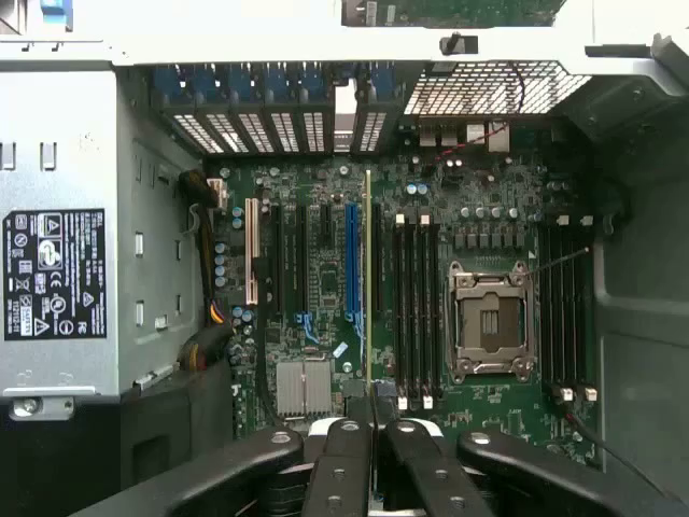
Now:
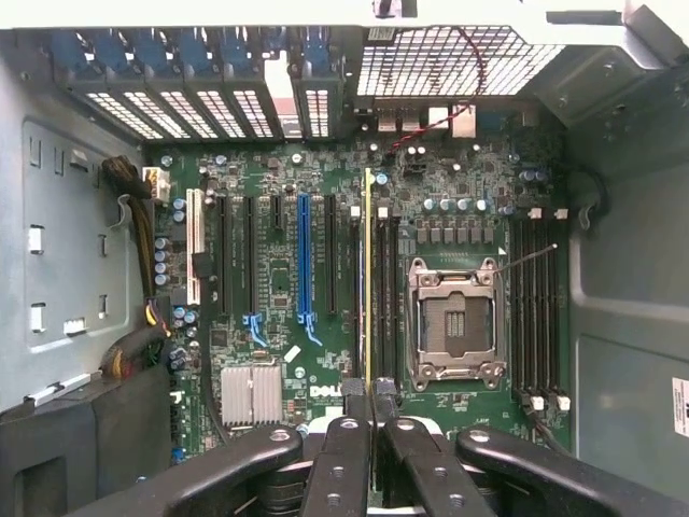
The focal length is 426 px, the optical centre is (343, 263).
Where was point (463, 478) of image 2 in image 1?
on the gripper
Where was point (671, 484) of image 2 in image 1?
out of view
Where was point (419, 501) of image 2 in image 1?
on the gripper
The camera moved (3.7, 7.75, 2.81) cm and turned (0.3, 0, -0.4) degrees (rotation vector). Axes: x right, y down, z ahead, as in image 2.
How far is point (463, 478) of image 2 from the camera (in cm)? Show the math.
Same point in image 1: it moves with the camera, so can't triangulate
Depth by eye ≈ 8.2 cm
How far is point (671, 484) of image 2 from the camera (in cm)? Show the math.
Same point in image 1: out of view, so can't triangulate
Depth by eye ≈ 23.7 cm
